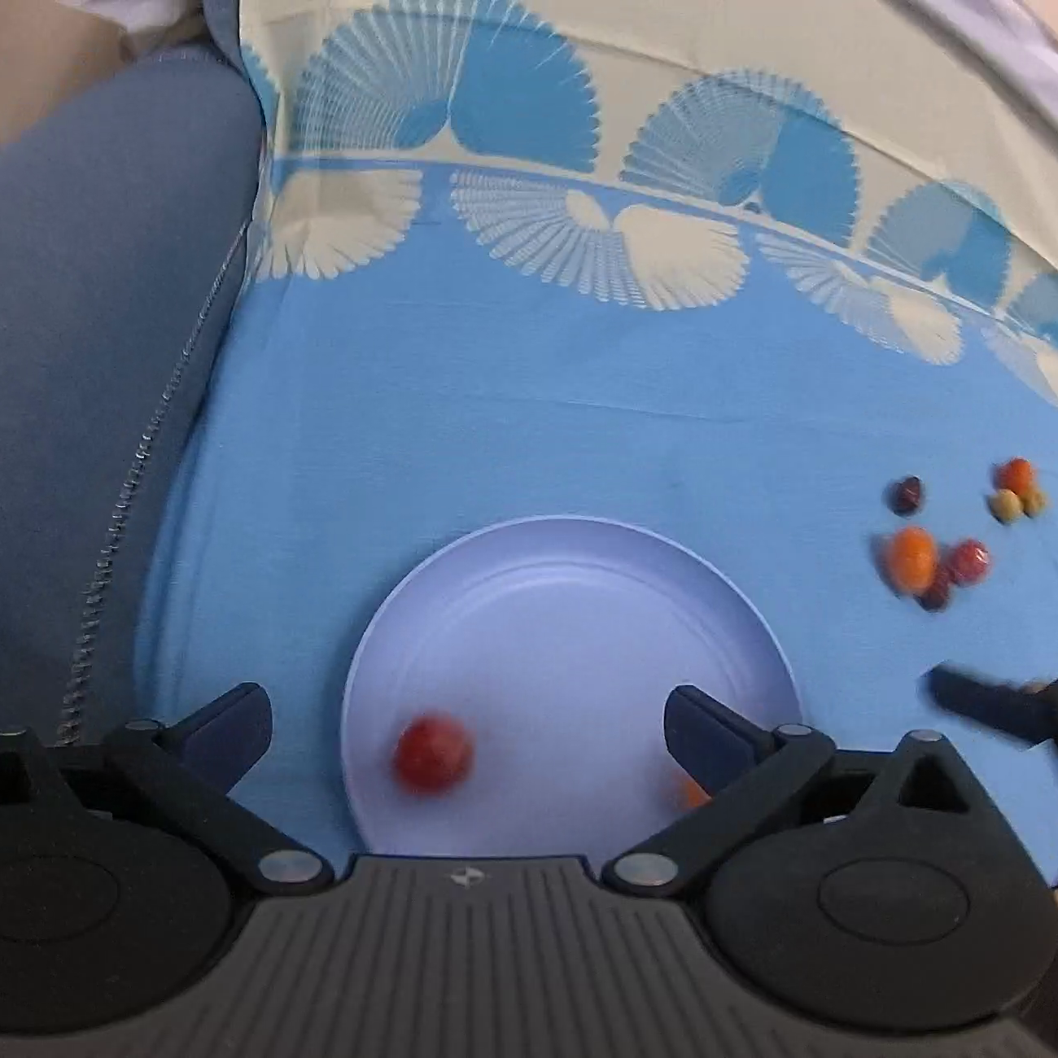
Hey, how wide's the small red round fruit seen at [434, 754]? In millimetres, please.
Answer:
Roughly 31 mm
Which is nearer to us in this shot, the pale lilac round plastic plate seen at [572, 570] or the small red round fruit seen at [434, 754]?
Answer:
The small red round fruit
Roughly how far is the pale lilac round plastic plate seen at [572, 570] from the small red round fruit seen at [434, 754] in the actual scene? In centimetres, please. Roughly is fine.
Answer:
Roughly 11 cm
